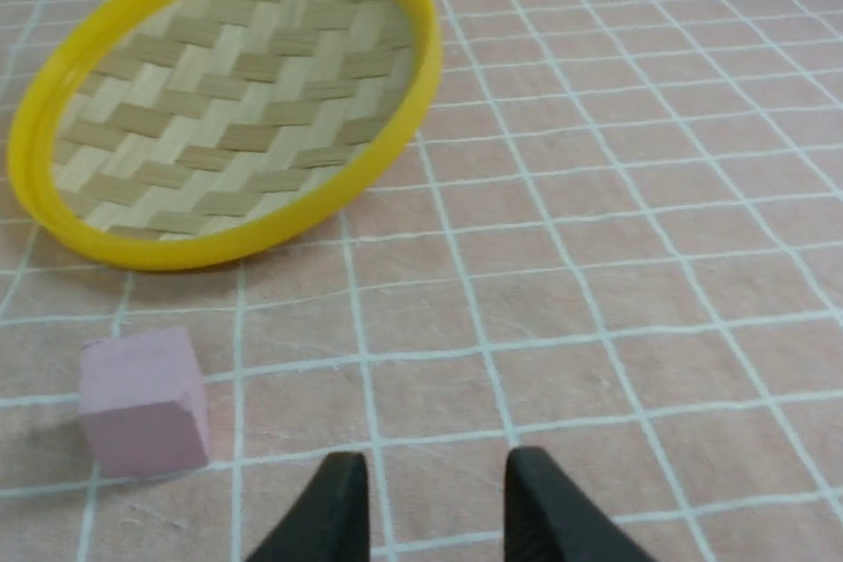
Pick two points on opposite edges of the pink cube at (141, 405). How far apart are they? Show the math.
Physical size ≈ 4.7 cm
Edge pixels: (130, 336), (154, 475)
Size in the image = sqrt((154 - 130)^2 + (475 - 336)^2) = 141 px
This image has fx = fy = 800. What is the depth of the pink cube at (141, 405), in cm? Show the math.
Distance from the camera = focal length * physical size / size in the image = 800 * 4.7 / 141 = 26.7 cm
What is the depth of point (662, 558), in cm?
24.3
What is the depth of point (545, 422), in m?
0.284
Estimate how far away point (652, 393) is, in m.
0.292
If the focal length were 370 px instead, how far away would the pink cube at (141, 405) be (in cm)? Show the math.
Distance from the camera = focal length * physical size / size in the image = 370 * 4.7 / 141 = 12.3 cm
